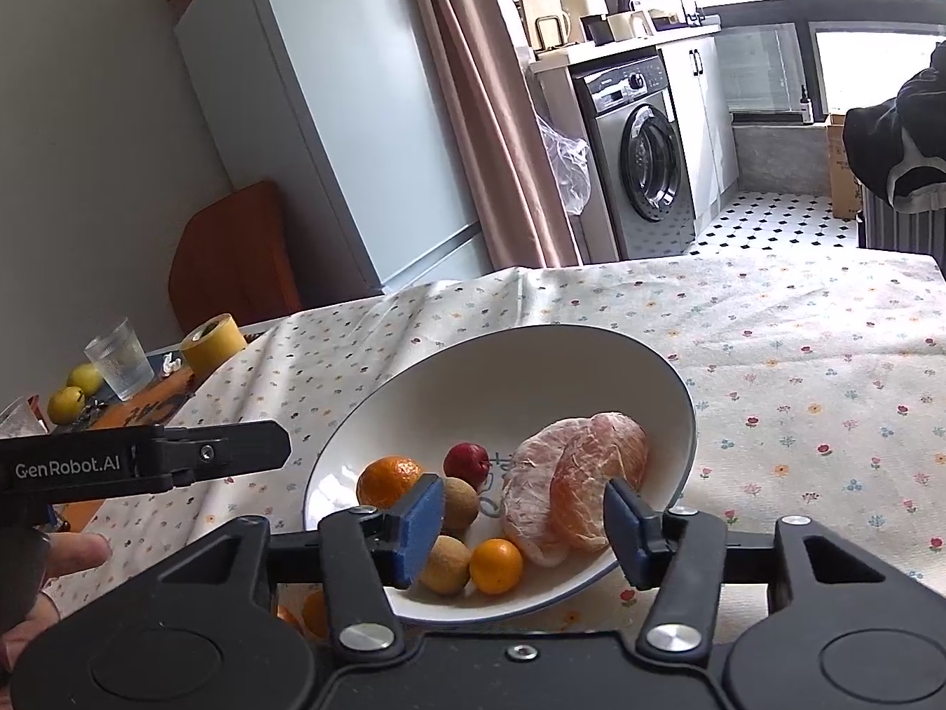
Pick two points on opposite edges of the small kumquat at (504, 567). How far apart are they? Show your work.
True span ≈ 2.3 cm
Edge pixels: (469, 567), (524, 567)
Apparent span = 524 - 469 = 55 px
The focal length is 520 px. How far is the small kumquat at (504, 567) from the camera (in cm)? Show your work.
Depth = focal length × true span / apparent span = 520 × 2.3 / 55 = 21.7 cm
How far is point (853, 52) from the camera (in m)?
1.813
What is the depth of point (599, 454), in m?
0.232
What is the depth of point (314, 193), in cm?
100.2
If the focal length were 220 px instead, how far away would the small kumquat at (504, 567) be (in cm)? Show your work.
Depth = focal length × true span / apparent span = 220 × 2.3 / 55 = 9.2 cm
